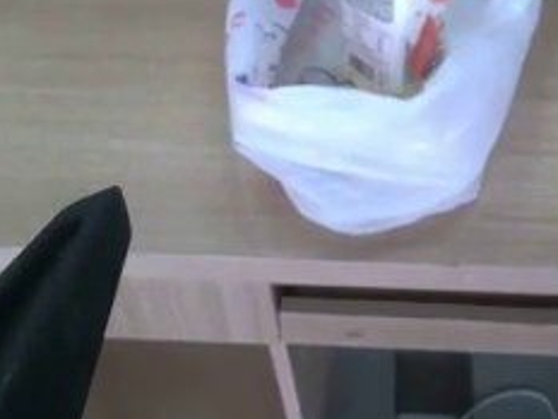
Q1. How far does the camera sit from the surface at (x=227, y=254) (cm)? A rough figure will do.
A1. Looks like 47 centimetres.

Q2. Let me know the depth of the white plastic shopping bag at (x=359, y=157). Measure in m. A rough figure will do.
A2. It's 0.43 metres away.

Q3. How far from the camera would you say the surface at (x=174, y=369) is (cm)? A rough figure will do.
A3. Close to 106 centimetres.

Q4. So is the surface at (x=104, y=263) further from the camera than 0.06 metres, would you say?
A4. Yes

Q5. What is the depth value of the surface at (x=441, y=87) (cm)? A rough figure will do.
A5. The surface at (x=441, y=87) sits about 40 centimetres away.

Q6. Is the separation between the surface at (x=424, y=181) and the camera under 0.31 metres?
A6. No

